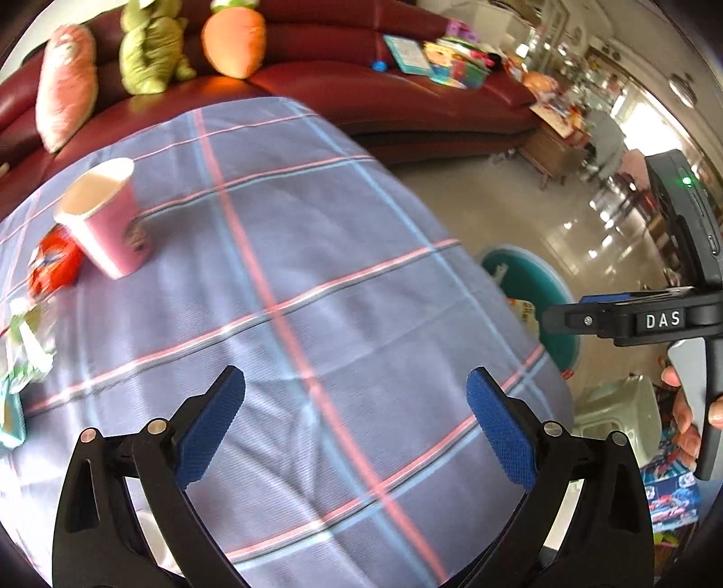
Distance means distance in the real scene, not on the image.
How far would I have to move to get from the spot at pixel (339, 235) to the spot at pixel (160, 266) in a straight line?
The distance is about 16.5 cm.
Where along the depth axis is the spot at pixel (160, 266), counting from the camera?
I'd estimate 19.8 cm.
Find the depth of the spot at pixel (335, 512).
Maybe 13.5 cm.
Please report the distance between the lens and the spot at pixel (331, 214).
Maybe 26.3 cm.
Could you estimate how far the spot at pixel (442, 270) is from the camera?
Roughly 25.4 cm.
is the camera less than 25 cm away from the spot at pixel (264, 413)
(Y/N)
Y
